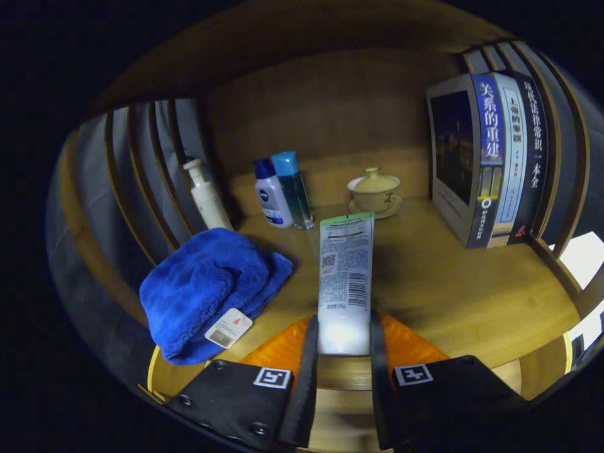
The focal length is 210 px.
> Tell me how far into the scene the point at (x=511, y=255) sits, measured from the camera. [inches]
Roughly 5.9 in
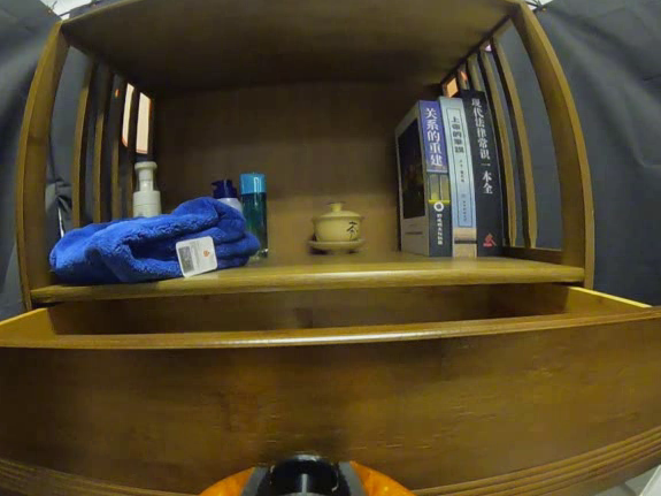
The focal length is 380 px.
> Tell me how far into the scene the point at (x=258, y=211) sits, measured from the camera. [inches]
Roughly 22.6 in
